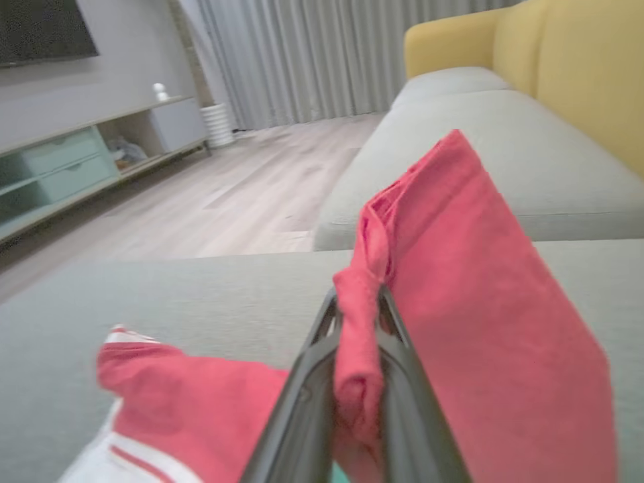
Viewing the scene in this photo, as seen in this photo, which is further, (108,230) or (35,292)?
(108,230)

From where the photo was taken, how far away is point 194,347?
0.939 feet

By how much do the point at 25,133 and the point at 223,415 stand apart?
2.60 metres

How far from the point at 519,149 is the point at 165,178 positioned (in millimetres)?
2596

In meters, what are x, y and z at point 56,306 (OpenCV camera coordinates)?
(-0.331, 0.082, 0.431)

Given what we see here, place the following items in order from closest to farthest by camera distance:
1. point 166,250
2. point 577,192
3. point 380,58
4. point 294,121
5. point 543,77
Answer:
1. point 577,192
2. point 543,77
3. point 166,250
4. point 380,58
5. point 294,121

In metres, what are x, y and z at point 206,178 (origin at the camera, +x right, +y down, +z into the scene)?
(-0.779, -0.425, 2.382)

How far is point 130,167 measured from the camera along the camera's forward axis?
240.2 centimetres

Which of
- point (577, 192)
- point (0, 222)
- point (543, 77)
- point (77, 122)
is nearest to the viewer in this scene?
point (577, 192)

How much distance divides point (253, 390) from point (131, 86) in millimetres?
3173

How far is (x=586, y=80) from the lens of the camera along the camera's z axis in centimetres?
76.5

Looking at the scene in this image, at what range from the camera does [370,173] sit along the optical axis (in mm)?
675

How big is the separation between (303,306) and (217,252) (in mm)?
1099

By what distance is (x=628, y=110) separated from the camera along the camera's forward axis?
56.9 cm

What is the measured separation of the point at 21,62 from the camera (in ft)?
6.46

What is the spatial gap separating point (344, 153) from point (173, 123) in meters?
1.34

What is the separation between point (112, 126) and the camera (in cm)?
255.9

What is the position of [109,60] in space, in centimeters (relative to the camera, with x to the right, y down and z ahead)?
(-152.1, -129.3, 256.4)

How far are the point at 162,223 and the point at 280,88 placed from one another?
2431 mm

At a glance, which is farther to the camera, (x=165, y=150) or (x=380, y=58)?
(x=380, y=58)

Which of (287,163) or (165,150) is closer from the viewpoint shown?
(287,163)

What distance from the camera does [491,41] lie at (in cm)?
214.9

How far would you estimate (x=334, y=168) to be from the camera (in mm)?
1998
